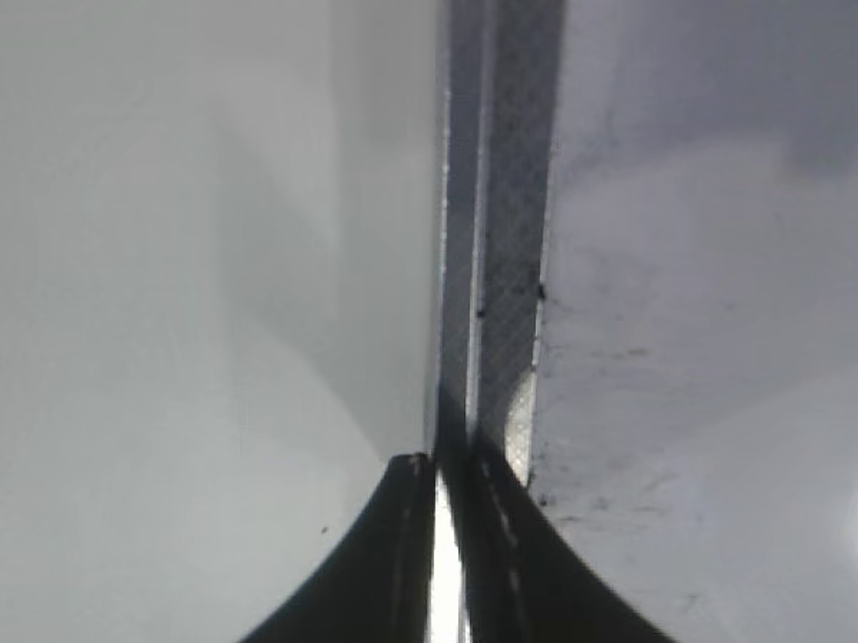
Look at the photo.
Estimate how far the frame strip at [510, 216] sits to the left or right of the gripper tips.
Right 0.8 cm
